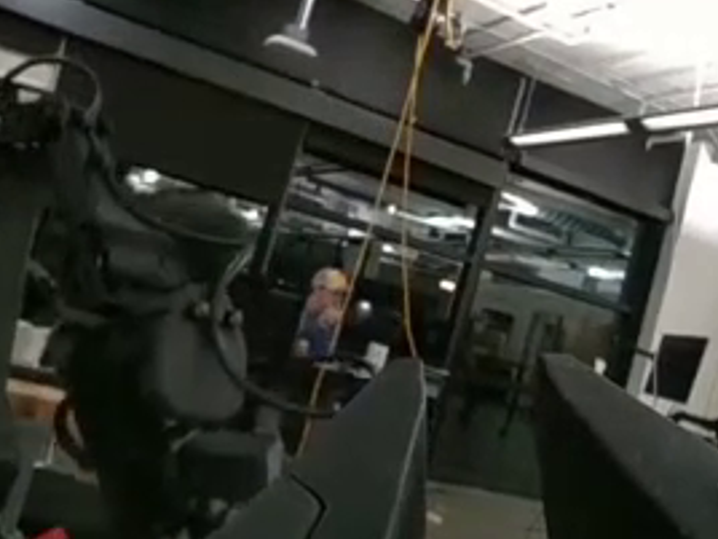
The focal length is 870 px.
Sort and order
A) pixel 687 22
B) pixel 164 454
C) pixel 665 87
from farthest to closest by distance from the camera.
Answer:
pixel 665 87
pixel 687 22
pixel 164 454

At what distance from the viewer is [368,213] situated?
4877mm

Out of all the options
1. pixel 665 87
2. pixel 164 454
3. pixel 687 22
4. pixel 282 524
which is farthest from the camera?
pixel 665 87

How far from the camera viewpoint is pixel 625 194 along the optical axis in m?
5.31

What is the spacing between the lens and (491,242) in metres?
5.14

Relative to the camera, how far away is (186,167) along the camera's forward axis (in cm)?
456.7

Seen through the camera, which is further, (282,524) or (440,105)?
(440,105)

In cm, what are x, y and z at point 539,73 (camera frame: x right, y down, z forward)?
(103.1, -111.1, 489.9)

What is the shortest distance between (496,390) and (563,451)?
5.14 metres

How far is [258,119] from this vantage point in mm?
4694

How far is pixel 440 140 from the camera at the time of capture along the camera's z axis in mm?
5033

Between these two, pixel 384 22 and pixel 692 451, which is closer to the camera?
pixel 692 451

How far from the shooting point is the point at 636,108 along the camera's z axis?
4.91 m

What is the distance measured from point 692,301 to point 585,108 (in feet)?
4.35

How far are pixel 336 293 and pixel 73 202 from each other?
378.3cm

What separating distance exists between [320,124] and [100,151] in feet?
13.85

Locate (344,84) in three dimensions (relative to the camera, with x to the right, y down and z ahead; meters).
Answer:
(-0.075, -1.025, 4.853)

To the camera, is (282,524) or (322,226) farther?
(322,226)

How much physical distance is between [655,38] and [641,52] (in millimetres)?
139

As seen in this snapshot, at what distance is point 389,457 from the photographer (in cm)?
7.9

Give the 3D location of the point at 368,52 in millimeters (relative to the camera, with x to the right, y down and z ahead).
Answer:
(58, -1219, 4902)

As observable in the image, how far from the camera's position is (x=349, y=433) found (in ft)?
0.28

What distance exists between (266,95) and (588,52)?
1734 millimetres
